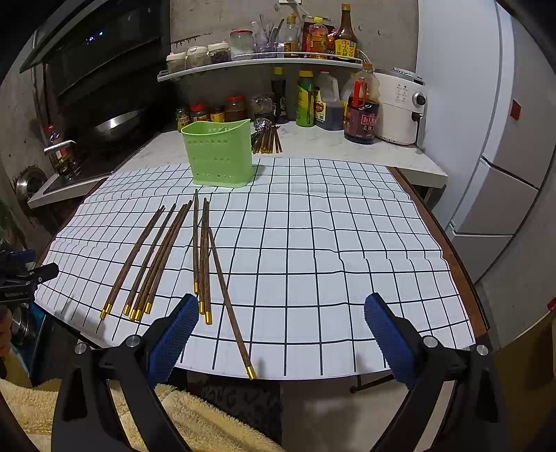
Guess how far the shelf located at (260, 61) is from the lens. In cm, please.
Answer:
55.8
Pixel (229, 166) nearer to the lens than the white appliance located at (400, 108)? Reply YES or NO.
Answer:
YES
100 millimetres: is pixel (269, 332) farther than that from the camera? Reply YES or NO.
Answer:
YES
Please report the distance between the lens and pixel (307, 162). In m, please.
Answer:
0.532
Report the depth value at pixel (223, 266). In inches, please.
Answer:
11.8
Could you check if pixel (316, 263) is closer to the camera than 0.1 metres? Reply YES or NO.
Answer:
NO
